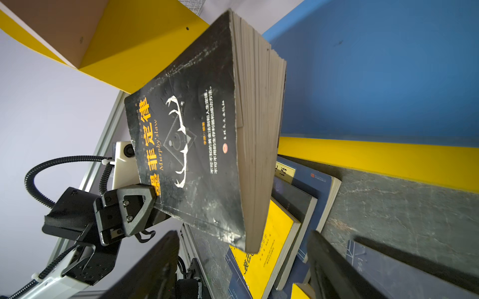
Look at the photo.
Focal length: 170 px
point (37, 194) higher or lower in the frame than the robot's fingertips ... higher
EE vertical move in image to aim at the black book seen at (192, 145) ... up
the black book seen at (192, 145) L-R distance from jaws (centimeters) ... left by 4
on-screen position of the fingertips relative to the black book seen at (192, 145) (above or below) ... below
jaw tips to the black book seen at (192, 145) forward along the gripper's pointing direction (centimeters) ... 7
